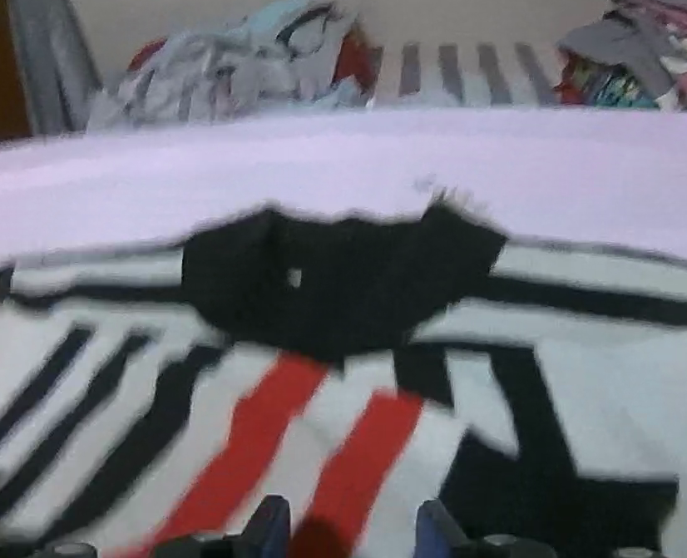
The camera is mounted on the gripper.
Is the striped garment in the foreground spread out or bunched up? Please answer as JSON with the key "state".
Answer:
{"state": "spread out"}
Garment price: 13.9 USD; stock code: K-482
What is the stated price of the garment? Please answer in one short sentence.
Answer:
The stated price of the garment is 13.9 USD.
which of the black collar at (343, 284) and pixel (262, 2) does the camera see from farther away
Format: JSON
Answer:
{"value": "pixel (262, 2)"}
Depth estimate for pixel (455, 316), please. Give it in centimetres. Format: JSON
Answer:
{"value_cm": 24.3}
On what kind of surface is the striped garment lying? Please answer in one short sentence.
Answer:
The striped garment is lying on a pale, whitish surface.
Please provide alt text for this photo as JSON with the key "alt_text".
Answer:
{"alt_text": "A garment with black, white and red stripes spread out before a gripper, with heaps of fabric in the background."}
